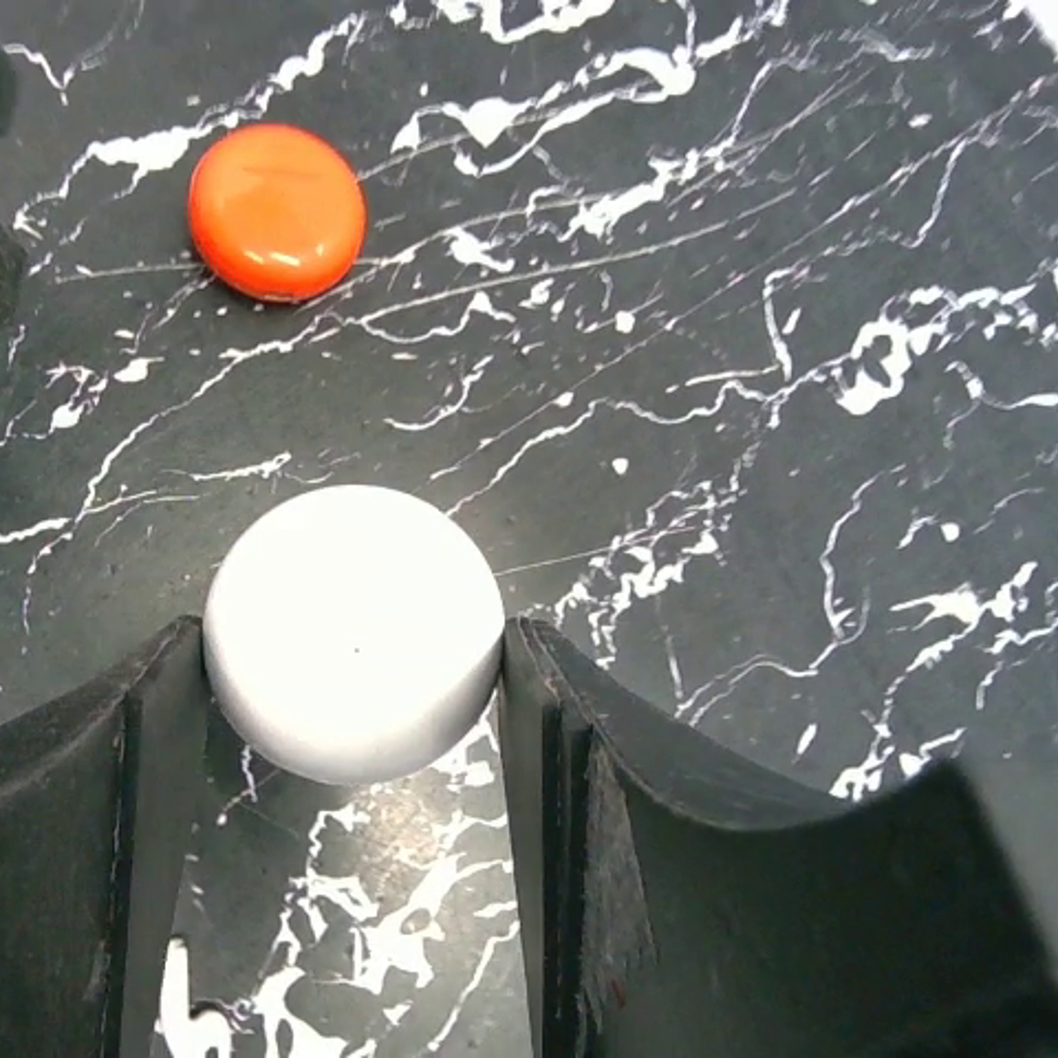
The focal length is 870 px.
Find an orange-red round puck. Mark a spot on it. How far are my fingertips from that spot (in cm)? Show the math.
Where the fingertips would meet: pixel (357, 635), depth ≈ 14.9 cm
Orange-red round puck: pixel (274, 197), depth ≈ 23.4 cm
Ahead = object depth - fingertip depth = 23.4 - 14.9 = 8.5 cm
Right of the fingertips ≈ -2.7 cm
Down from the fingertips ≈ -10.9 cm
Distance = sqrt(ahead^2 + right^2 + down^2) = sqrt(8.5^2 + (-2.7)^2 + (-10.9)^2) = 14.1 cm
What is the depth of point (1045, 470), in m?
0.31
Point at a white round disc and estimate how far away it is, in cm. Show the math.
Position in the image: (351, 622)
Opposite edges: (354, 486), (354, 783)
Size in pixels = 783 - 486 = 297 px
Actual size ≈ 4.8 cm
Distance = focal length * actual size / size in pixels = 870 * 4.8 / 297 = 14.1 cm
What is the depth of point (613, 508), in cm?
26.6
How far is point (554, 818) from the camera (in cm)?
10.8
